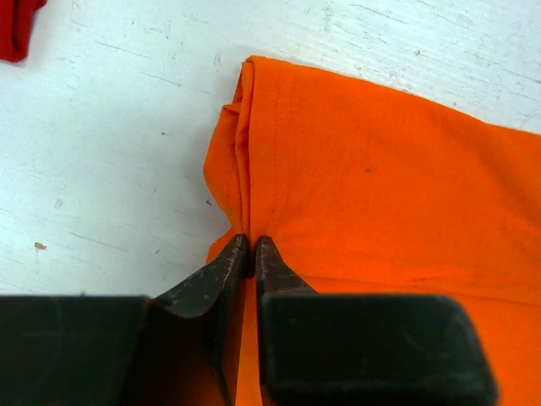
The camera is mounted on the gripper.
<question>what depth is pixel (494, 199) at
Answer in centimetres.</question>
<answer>19.0 centimetres</answer>
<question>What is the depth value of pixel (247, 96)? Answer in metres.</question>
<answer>0.173 metres</answer>
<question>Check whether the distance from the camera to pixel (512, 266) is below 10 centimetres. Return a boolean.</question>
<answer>False</answer>
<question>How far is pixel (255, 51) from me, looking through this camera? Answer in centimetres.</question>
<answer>18.4 centimetres</answer>
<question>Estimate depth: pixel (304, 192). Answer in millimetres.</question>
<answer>184 millimetres</answer>
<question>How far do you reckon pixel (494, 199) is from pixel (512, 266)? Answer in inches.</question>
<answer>1.7 inches</answer>
